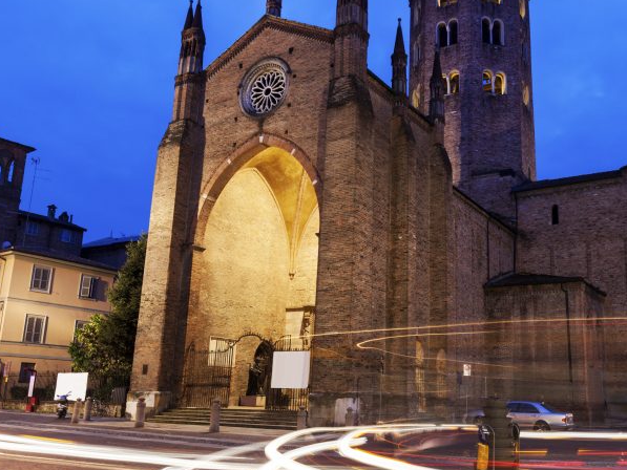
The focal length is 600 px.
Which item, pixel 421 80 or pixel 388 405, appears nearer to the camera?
pixel 388 405

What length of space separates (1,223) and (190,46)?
2776cm

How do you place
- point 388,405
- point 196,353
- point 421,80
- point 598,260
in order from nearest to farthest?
point 388,405 < point 196,353 < point 598,260 < point 421,80

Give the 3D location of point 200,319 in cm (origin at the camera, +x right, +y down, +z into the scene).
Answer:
(-494, 375, 2716)

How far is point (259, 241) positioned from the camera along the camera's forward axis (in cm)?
3090

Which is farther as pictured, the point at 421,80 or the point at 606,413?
the point at 421,80

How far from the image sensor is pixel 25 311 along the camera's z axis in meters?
33.3

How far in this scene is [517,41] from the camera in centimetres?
4227

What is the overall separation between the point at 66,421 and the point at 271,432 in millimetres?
8584

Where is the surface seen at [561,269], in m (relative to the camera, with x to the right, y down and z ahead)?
(15.35, 2.10, 35.75)

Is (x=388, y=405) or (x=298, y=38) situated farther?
(x=298, y=38)

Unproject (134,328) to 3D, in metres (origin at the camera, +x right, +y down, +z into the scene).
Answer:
(-8.51, 4.54, 29.94)

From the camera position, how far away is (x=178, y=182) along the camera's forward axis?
28.1 metres

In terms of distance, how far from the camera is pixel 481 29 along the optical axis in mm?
42163

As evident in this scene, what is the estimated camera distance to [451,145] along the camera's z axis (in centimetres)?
4143

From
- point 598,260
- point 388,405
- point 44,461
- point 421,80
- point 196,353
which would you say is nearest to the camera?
point 44,461

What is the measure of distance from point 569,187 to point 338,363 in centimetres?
2339

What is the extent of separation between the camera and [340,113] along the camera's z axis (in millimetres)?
23413

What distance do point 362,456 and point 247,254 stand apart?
18.8 meters

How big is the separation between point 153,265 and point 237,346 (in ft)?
18.1

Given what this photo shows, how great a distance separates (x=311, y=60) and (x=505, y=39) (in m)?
21.9

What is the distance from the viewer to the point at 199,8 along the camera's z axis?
31077mm

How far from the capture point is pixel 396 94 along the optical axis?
27.1m
